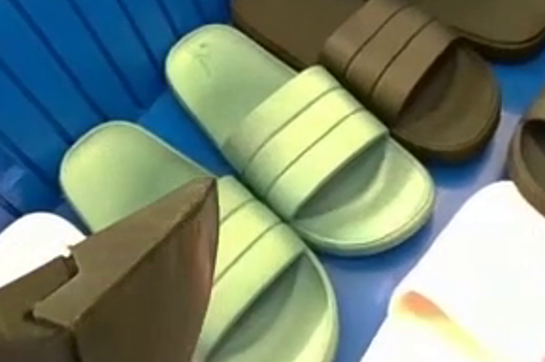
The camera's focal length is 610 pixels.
1. The green slide @ (x=313, y=155) width?
9.7 cm
2. Find the depth of the dark slide @ (x=396, y=57).
45.6 cm
